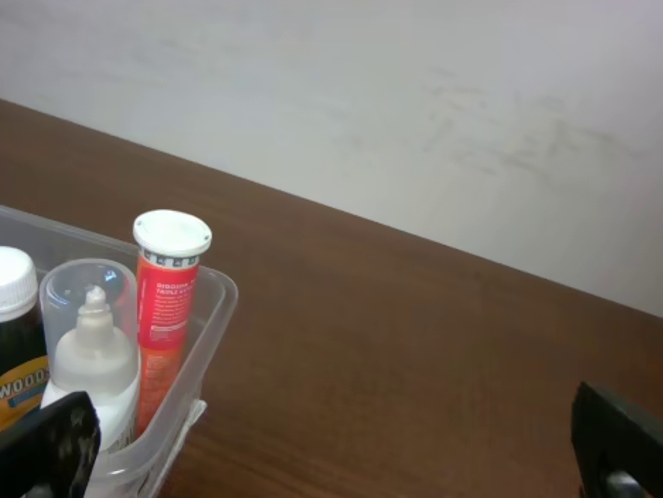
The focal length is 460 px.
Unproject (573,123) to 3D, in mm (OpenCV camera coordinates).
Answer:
(280, -145, 538)

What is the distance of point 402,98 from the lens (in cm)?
56.7

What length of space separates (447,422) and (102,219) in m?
0.376

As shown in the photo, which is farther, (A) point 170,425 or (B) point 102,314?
(A) point 170,425

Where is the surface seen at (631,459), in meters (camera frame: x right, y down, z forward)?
(0.047, 0.033, 0.073)

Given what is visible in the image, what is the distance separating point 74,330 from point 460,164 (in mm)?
518

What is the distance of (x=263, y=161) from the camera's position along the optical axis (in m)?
0.636

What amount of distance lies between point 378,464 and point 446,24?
466mm

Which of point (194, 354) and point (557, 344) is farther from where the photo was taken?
point (557, 344)

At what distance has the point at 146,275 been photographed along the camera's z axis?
0.669ft

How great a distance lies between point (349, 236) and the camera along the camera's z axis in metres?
0.581

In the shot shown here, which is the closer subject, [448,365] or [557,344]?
[448,365]

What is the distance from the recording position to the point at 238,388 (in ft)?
1.051

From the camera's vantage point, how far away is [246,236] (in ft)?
1.677

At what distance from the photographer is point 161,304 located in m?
0.212

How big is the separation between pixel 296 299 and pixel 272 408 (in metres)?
0.135

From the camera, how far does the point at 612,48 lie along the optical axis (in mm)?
498

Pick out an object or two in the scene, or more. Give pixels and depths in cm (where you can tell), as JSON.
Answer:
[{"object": "clear bottle", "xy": [95, 357]}, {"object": "orange tube", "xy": [167, 300], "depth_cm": 21.2}]
